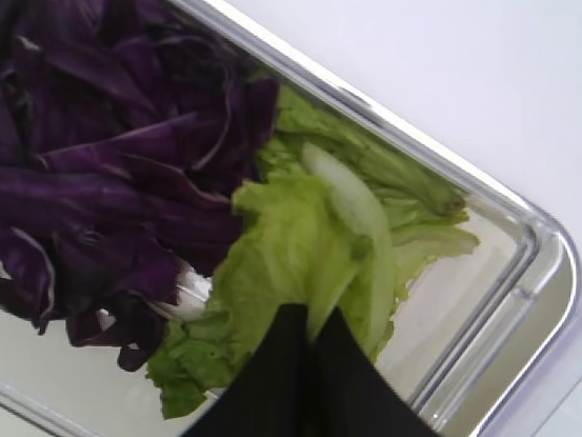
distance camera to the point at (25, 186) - 16.9 cm
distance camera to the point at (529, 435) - 21.3 cm
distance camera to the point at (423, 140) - 16.3 cm
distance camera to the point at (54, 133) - 16.7 cm
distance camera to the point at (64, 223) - 17.3 cm
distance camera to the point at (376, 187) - 17.2 cm
